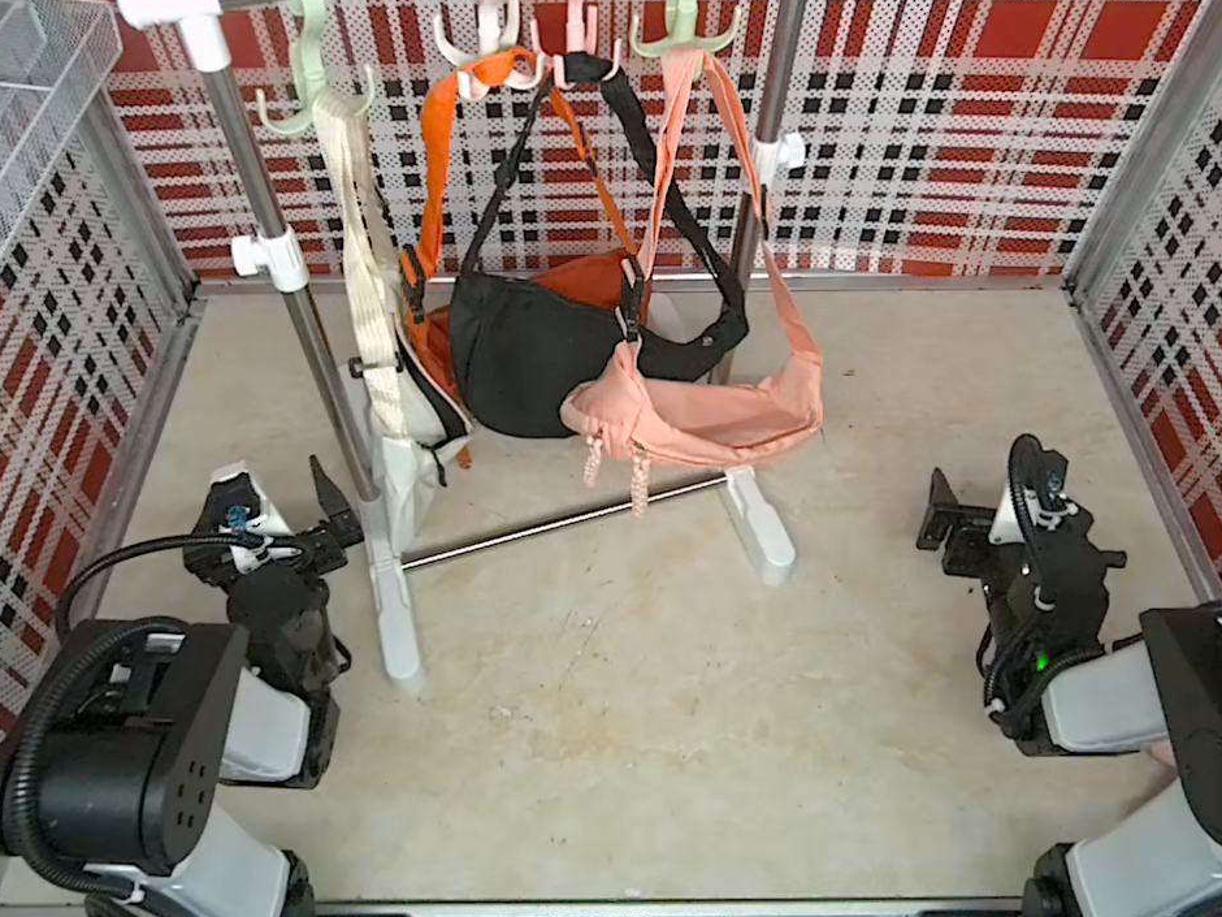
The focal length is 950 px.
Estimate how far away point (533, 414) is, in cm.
89.2
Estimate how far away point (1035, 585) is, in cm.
71.4
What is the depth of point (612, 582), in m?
0.97
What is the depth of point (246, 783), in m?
0.68
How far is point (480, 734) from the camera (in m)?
0.87
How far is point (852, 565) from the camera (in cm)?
97.5
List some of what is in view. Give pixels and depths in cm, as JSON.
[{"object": "black fanny pack", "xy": [520, 353], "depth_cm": 83.4}, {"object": "pink fanny pack", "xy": [640, 411], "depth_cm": 80.1}, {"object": "orange fanny pack", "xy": [433, 323], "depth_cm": 82.9}, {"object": "garment rack steel white", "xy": [272, 258], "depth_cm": 70.3}, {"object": "cream fanny pack", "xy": [404, 416], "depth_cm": 74.1}, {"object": "pink hook", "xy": [583, 34], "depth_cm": 64.9}]
